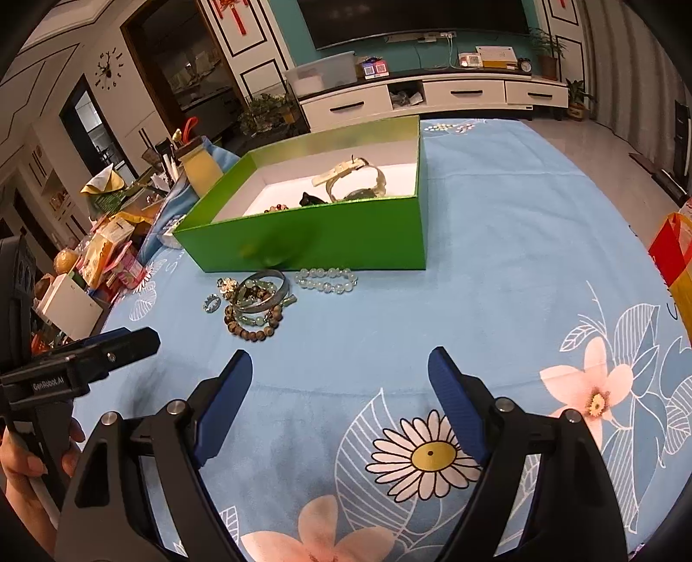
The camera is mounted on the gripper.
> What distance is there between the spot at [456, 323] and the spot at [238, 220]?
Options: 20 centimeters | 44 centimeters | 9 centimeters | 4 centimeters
20 centimeters
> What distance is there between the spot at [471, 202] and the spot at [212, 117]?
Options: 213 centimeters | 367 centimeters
367 centimeters
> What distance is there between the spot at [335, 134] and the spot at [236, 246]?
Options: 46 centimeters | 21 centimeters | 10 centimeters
21 centimeters
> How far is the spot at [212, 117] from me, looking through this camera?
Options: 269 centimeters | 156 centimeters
269 centimeters
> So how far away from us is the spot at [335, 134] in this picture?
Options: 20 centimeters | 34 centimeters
34 centimeters
